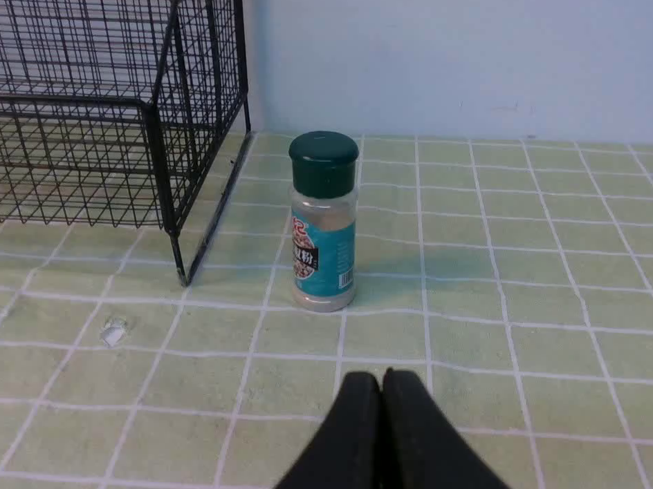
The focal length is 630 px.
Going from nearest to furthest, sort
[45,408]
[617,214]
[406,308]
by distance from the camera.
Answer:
[45,408], [406,308], [617,214]

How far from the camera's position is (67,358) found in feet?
1.172

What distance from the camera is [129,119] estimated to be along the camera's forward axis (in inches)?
23.75

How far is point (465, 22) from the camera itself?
0.575 m

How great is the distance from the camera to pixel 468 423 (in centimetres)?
33.1

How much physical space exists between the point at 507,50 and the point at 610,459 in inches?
22.16

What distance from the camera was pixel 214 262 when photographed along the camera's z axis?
43.7cm

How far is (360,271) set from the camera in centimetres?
43.8

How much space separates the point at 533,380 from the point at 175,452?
201 millimetres

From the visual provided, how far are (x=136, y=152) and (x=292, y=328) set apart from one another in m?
0.264

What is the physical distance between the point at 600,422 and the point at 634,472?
0.58 inches

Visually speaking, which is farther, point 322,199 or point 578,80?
point 578,80

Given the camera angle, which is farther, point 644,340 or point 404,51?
point 404,51

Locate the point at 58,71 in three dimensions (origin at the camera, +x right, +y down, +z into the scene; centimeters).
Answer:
(-26.2, -17.0, 62.7)

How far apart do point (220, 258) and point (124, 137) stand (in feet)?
0.635

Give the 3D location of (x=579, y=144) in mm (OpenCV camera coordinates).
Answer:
(254, -101, 626)

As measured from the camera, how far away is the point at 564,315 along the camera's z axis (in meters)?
0.406

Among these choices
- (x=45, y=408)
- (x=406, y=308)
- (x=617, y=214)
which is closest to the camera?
(x=45, y=408)

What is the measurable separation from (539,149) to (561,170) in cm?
4.6

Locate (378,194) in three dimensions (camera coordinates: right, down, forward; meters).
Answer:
(0.044, -0.043, 0.532)

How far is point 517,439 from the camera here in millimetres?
324

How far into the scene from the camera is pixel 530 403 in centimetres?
34.4

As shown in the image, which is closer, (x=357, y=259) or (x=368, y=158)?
(x=357, y=259)
